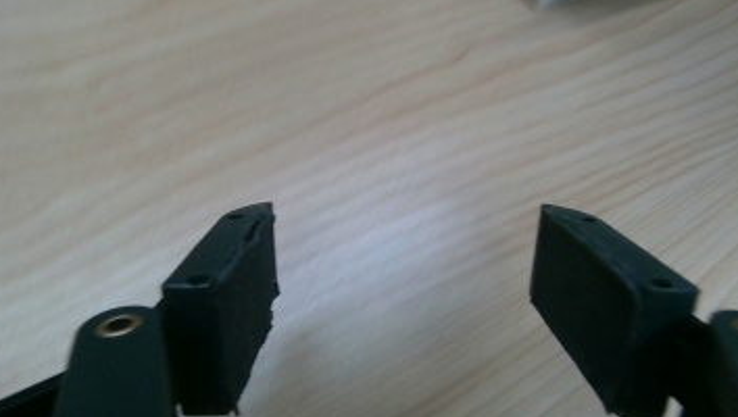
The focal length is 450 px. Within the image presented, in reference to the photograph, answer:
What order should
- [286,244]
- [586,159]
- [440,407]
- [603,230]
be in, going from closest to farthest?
[603,230] → [440,407] → [286,244] → [586,159]

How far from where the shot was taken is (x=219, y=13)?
0.632 ft

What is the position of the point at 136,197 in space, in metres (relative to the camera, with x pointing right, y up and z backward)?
(-0.074, 0.004, -0.142)

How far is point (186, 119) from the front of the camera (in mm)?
159

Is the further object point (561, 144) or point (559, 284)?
point (561, 144)

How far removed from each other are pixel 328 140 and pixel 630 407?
116 millimetres

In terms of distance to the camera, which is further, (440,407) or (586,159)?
(586,159)

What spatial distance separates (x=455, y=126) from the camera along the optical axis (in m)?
0.164

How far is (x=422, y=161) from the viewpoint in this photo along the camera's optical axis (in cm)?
15.5

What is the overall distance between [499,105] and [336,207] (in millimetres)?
76

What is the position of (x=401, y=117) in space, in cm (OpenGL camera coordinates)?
(1.2, 3.3, -16.5)

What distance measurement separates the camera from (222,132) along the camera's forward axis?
6.19 inches

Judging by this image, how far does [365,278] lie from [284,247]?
0.026 metres

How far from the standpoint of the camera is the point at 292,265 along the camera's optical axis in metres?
0.132

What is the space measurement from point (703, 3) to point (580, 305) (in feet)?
0.684

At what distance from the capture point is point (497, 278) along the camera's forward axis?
0.435 ft

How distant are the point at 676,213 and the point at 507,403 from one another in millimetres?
87

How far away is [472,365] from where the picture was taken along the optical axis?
4.68 inches

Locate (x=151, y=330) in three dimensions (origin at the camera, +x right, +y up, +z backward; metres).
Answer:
(-0.031, -0.017, -0.064)

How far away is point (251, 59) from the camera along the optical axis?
178 millimetres

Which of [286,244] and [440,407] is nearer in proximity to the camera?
[440,407]

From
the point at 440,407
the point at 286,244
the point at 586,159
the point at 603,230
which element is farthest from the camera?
the point at 586,159

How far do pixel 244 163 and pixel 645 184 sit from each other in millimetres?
135
